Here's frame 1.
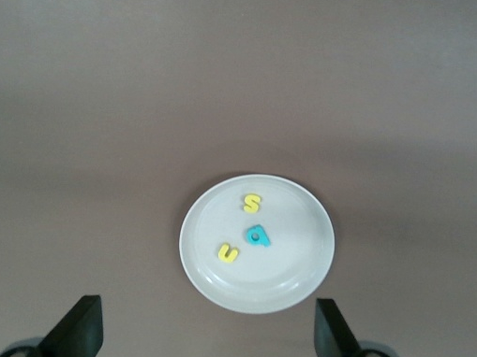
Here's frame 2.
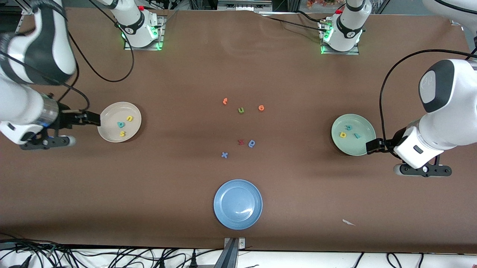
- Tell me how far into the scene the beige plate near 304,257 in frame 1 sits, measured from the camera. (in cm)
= 48.8
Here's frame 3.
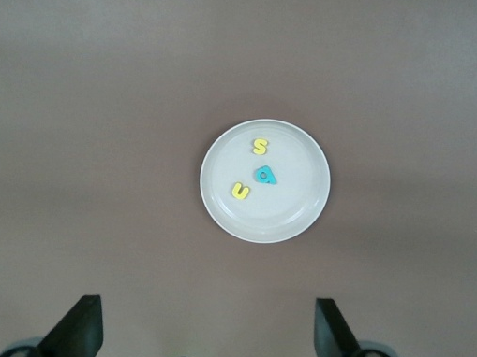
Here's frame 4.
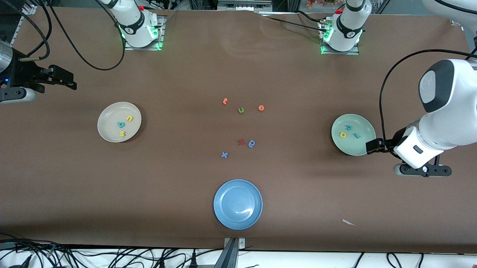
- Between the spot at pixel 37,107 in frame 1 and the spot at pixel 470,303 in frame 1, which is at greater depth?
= spot at pixel 470,303 in frame 1
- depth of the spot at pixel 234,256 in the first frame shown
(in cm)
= 48.6
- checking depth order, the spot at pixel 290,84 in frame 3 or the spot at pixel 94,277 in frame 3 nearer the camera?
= spot at pixel 290,84 in frame 3
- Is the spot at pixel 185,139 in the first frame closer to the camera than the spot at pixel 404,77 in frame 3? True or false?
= True
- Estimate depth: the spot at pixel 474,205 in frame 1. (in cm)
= 46.8
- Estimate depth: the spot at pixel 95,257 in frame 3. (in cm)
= 63.2
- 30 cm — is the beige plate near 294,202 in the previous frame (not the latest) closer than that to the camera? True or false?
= False
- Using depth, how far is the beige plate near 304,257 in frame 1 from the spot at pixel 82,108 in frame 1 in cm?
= 34.1
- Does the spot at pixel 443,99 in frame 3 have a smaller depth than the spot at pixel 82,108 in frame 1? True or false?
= False
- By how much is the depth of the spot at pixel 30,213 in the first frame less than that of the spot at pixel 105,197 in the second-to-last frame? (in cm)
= 12.0
